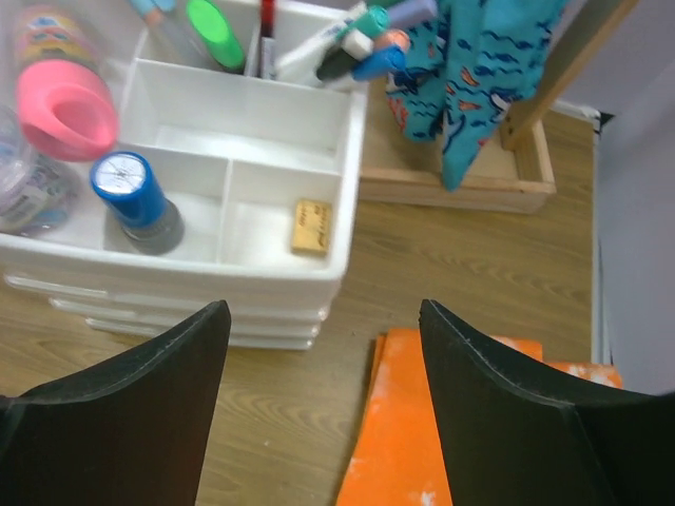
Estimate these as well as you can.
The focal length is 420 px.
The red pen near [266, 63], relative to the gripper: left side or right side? left
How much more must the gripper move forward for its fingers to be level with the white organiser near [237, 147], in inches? 6.0
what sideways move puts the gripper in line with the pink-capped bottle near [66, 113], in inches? left 4.8
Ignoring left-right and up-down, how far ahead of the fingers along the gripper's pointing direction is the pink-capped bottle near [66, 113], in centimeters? 9.4
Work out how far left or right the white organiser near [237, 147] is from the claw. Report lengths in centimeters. left 6.1
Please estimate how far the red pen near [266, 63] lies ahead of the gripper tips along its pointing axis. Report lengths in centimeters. 17.2
